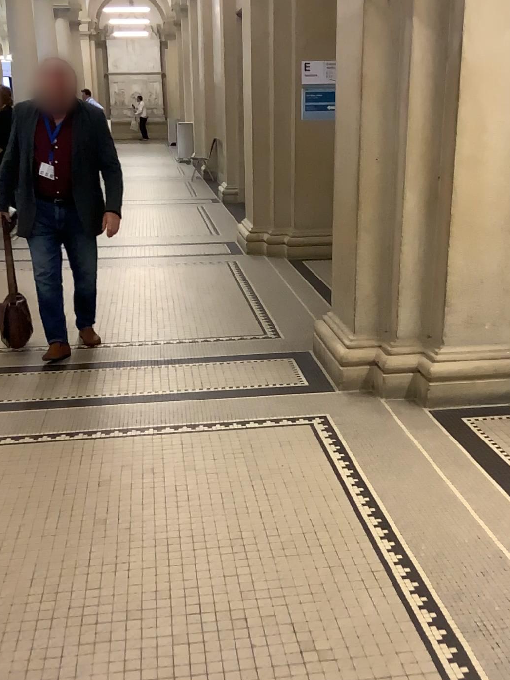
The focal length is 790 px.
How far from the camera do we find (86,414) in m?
3.89

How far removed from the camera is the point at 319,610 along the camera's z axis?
2.35m

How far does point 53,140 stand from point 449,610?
3.40m

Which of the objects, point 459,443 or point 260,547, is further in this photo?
point 459,443

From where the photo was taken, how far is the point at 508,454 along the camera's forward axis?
340 centimetres

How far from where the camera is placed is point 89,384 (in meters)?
4.27

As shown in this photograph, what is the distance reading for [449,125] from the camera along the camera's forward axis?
374 cm

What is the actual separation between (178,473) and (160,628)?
102cm

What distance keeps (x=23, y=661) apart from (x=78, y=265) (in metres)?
2.94

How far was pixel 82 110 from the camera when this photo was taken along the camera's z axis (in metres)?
4.56

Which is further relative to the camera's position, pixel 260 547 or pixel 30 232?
pixel 30 232

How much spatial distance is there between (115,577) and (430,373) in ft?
6.61

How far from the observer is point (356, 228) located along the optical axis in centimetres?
422

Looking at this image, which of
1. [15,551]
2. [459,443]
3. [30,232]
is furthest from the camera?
[30,232]

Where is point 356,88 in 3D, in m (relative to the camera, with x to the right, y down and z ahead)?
(0.51, -1.27, 3.99)

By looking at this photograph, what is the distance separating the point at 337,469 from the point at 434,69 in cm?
193

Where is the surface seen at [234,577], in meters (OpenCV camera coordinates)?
(-0.07, 0.76, 2.53)

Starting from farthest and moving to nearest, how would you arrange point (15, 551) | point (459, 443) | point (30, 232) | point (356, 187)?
1. point (30, 232)
2. point (356, 187)
3. point (459, 443)
4. point (15, 551)

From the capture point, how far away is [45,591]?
8.06ft

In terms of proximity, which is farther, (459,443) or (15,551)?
(459,443)

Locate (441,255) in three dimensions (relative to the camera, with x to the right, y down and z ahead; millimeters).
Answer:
(924, -421, 3912)

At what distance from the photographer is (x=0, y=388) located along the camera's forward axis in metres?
4.25

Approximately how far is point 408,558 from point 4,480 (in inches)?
64.9
